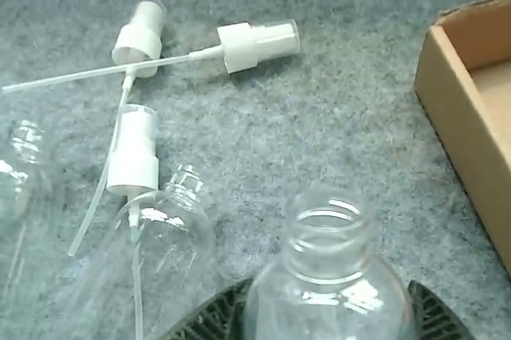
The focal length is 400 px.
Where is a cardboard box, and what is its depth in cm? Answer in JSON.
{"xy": [493, 76], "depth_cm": 20.8}
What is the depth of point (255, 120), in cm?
21.0
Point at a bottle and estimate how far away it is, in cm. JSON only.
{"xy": [28, 200], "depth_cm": 19.7}
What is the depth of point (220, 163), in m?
0.202
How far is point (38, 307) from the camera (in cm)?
18.2
